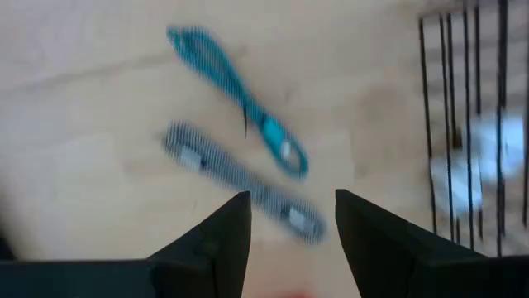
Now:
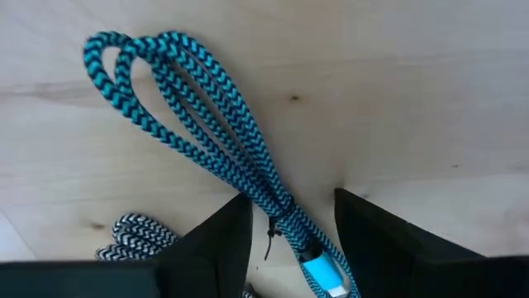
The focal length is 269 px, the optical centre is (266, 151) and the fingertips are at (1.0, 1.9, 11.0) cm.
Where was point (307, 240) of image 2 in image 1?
[260, 116]
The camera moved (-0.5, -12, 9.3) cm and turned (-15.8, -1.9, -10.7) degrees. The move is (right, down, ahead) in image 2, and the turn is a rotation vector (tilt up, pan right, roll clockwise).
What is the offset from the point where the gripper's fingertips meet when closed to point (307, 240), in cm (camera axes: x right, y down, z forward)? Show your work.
Match in image 1: (260, 116)
Lens distortion: small
Without the rotation = (260, 116) rotated by (15.8, 1.9, 10.7) degrees = (283, 36)
Shift in y = 36 - 240 = -204 px
Pixels from centre = 36 - 151 = -115 px
Depth = (focal length * move down - pixels from centre * move ahead) / shift = (269 * (-12) - (-115) * 9.3) / (-204) = (-3228 - (-1069.5)) / (-204) = -2158.5 / (-204) = 10.6 cm
Right of the camera = (x - centre x) * depth / focal length = (307 - 266) * 10.6 / 269 = 1.6 cm
Down from the camera = (y - centre y) * depth / focal length = (240 - 151) * 10.6 / 269 = 3.5 cm
From the fingertips = (right, down, depth) - fingertips = (1.6, 3.5, 10.6) - (1.0, 1.9, 11.0) = (0.6, 1.6, -0.4) cm
Between the fingers? maybe
